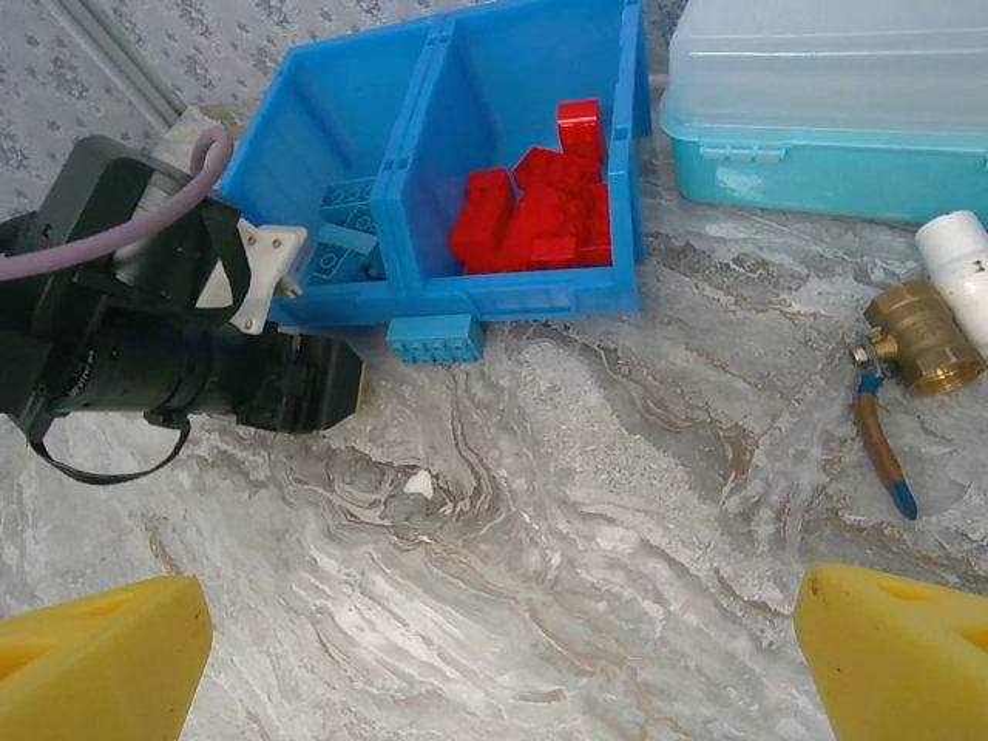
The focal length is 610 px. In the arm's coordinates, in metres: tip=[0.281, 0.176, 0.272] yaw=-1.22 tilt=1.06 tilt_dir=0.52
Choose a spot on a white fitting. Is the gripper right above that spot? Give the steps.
White fitting: at (951, 243)
Spot straight below the gripper: (658, 716)
Offset right in the image ≈ 0.203 m
Offset up in the image ≈ 0.220 m
Image right, in the arm's axes = (cos(yaw), sin(yaw)) = (cos(-1.22), sin(-1.22)) = (0.344, -0.939)
Image up, in the arm's axes = (-sin(yaw), cos(yaw)) = (0.939, 0.344)
Move = offset right × image right + offset up × image up = 0.203 × (0.344, -0.939) + 0.220 × (0.939, 0.344) = (0.276, -0.115) m
Target = tip + move = (0.281, 0.176) + (0.276, -0.115) = (0.557, 0.061) m
Distance to move = √(0.276² + (-0.115)²) = 0.299 m
Lined up (within 0.02 m)? 0.299 ≥ 0.02, so no
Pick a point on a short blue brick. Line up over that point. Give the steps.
Short blue brick: at (443, 340)
Spot straight below the gripper: (658, 716)
Offset right in the image ≈ -0.105 m
Offset up in the image ≈ 0.230 m
Image right, in the arm's axes = (cos(yaw), sin(yaw)) = (cos(-1.22), sin(-1.22)) = (0.344, -0.939)
Image up, in the arm's axes = (-sin(yaw), cos(yaw)) = (0.939, 0.344)
Move = offset right × image right + offset up × image up = -0.105 × (0.344, -0.939) + 0.230 × (0.939, 0.344) = (0.180, 0.178) m
Target = tip + move = (0.281, 0.176) + (0.180, 0.178) = (0.461, 0.354) m
Distance to move = √(0.180² + 0.178²) = 0.253 m
Already lined up (within 0.02 m)? 0.253 ≥ 0.02, so no
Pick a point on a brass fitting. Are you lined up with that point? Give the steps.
Brass fitting: at (914, 335)
Spot straight below the gripper: (658, 716)
Offset right in the image ≈ 0.167 m
Offset up in the image ≈ 0.168 m
Image right, in the arm's axes = (cos(yaw), sin(yaw)) = (cos(-1.22), sin(-1.22)) = (0.344, -0.939)
Image up, in the arm's axes = (-sin(yaw), cos(yaw)) = (0.939, 0.344)
Move = offset right × image right + offset up × image up = 0.167 × (0.344, -0.939) + 0.168 × (0.939, 0.344) = (0.215, -0.099) m
Target = tip + move = (0.281, 0.176) + (0.215, -0.099) = (0.496, 0.077) m
Distance to move = √(0.215² + (-0.099)²) = 0.237 m
Lined up (within 0.02 m)? 0.237 ≥ 0.02, so no
